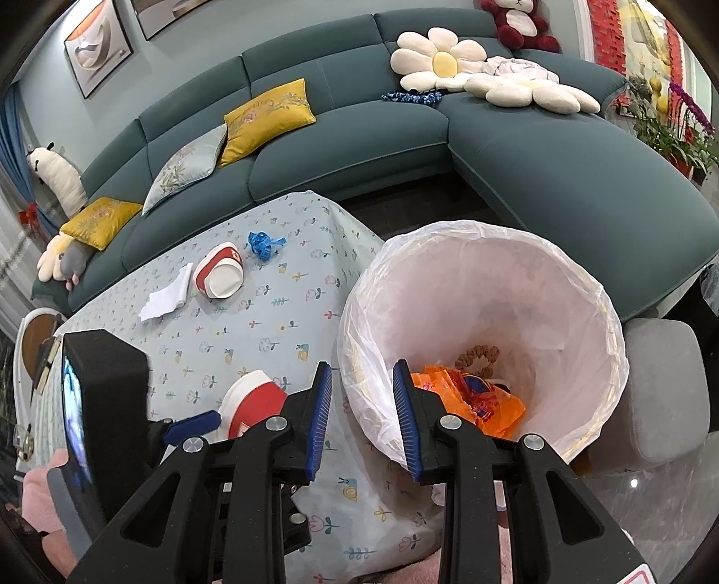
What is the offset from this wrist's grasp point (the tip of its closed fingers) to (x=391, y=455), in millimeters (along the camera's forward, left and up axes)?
(35, -19, -65)

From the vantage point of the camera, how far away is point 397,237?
0.279 metres

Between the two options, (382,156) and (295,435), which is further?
(382,156)

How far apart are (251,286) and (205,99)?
4.674 feet

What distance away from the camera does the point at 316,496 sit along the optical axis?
0.592ft

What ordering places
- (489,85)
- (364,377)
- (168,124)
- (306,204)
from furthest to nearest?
(168,124), (489,85), (306,204), (364,377)

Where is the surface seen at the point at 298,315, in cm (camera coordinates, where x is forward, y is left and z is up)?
(30.0, 6.9, -1.4)

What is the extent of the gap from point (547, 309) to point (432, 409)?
0.882 ft

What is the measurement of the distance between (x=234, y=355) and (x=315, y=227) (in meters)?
0.213

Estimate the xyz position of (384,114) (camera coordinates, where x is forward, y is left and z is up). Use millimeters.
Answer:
(800, -81, 645)

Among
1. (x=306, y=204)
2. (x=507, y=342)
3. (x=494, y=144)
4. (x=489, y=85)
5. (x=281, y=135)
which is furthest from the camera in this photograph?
(x=281, y=135)

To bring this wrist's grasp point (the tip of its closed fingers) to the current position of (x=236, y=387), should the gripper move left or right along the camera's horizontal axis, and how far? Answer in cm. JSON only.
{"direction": "left", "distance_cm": 10.9}

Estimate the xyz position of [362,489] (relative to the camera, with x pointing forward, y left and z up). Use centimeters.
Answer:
(17.9, -0.1, -14.3)

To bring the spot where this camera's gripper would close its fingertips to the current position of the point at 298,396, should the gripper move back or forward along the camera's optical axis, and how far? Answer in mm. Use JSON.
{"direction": "back", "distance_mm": 32}

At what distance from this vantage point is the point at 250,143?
89.7cm

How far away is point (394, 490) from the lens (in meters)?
0.201

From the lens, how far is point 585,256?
1.150 feet

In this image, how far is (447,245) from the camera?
28.8cm

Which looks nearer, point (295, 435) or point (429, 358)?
point (295, 435)

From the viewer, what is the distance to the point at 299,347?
27.4 cm

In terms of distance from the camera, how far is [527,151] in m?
0.477

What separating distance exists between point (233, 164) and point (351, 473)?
109.6cm

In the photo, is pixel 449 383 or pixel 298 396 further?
pixel 449 383

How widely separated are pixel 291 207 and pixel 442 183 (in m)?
0.913

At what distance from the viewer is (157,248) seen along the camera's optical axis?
0.869 m

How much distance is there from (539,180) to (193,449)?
623 millimetres

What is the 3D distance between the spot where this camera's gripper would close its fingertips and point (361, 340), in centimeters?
9.3
